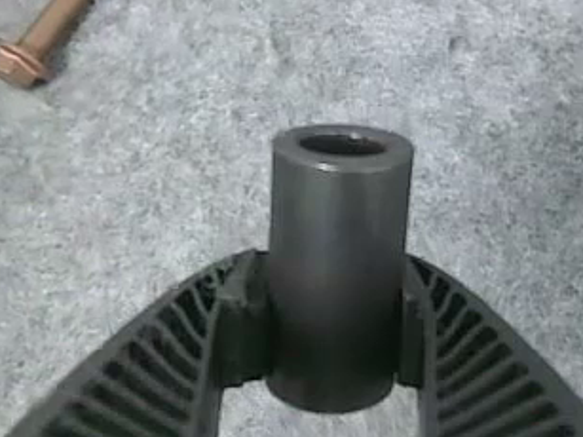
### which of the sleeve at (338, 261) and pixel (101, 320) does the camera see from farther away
Pixel (101, 320).

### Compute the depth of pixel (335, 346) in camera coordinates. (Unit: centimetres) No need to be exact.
The depth is 12 centimetres.

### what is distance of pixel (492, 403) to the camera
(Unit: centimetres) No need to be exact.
About 10 centimetres.

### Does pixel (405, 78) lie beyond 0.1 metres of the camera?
Yes.

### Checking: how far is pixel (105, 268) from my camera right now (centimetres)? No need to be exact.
Its depth is about 27 centimetres.

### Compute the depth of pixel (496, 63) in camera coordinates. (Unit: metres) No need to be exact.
Maybe 0.26 metres.

